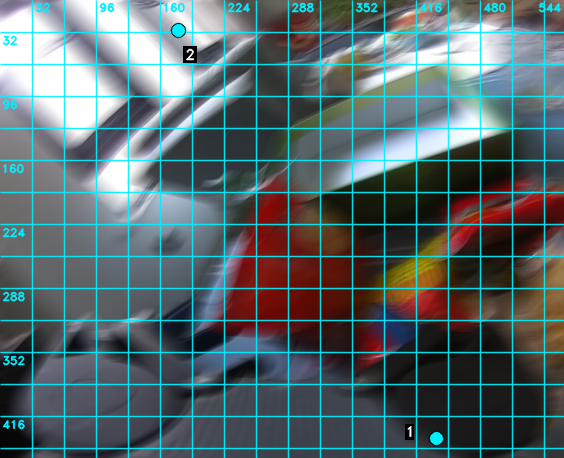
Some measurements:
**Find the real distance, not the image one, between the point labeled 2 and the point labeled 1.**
2.32 metres.

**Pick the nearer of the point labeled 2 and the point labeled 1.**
The point labeled 1.

